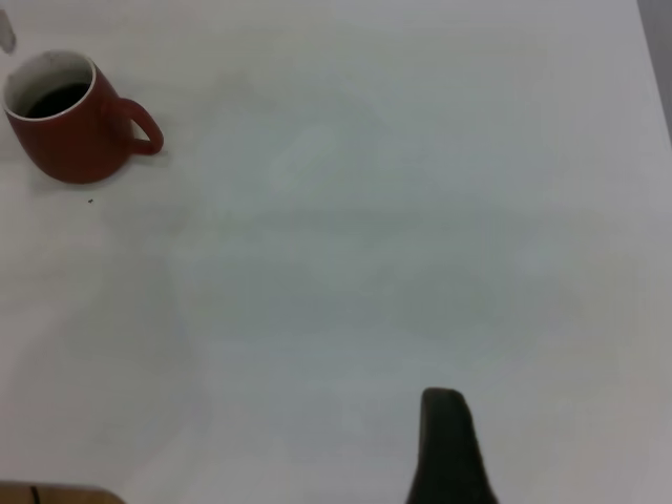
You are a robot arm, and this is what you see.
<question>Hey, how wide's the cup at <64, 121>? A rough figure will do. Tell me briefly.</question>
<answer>The breadth of the cup at <64, 121> is about 9 centimetres.</answer>
